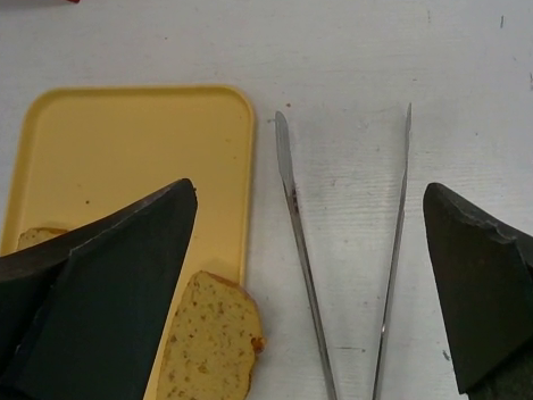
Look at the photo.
**How close are the fingertips to the bread at (216, 341), distance-wise?
A. 22.4 cm B. 15.4 cm**
A. 22.4 cm

**How close are the fingertips to the yellow tray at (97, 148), distance-wise?
A. 62.6 cm B. 32.7 cm**
B. 32.7 cm

